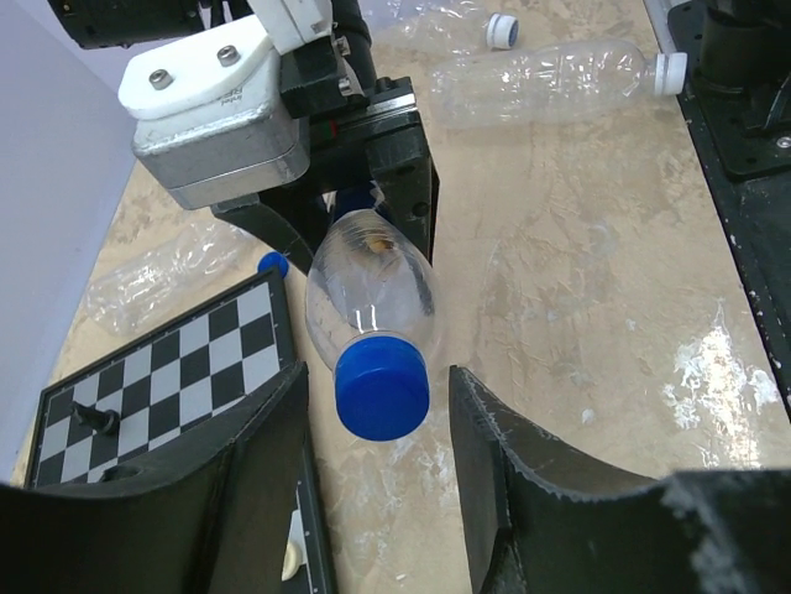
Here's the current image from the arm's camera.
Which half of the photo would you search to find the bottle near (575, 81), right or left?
right
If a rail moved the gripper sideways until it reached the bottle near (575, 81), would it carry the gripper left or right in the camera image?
right
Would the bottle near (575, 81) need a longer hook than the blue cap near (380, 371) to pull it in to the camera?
yes
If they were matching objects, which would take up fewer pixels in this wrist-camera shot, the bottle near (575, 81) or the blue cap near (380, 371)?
the bottle
